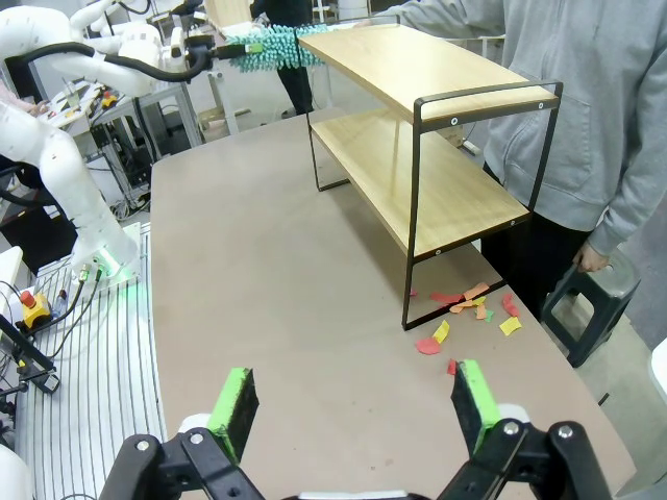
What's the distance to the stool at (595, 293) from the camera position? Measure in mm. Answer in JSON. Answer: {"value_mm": 724}
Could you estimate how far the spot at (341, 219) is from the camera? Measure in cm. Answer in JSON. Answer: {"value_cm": 73.9}
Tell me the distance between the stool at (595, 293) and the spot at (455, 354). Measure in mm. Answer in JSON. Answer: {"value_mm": 506}
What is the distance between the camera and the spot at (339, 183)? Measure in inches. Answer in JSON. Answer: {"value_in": 32.1}
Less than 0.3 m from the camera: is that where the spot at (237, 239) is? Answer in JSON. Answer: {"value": false}
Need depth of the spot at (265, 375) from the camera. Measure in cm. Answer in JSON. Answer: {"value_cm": 54.2}
